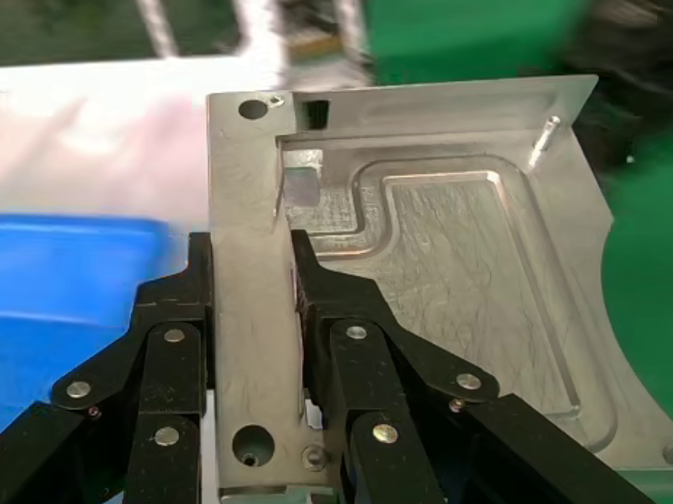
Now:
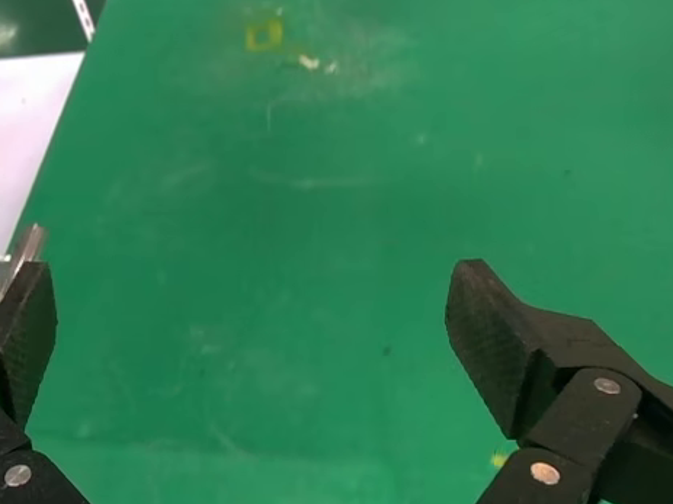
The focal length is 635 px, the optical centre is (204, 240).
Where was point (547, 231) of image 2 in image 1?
out of view
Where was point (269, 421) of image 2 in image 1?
out of view
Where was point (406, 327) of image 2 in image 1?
out of view
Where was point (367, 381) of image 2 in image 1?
out of view
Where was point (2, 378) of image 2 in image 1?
on the gripper
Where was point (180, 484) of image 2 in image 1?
out of view
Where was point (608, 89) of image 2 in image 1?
out of view
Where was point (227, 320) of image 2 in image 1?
out of view
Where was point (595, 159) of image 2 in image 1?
out of view
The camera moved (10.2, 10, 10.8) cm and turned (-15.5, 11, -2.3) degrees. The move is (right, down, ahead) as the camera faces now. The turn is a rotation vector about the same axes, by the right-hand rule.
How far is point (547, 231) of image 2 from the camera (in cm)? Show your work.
Same point in image 1: out of view, so can't triangulate
Depth ≈ 37.5 cm
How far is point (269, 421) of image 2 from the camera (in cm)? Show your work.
Same point in image 1: out of view, so can't triangulate
Depth ≈ 33.1 cm
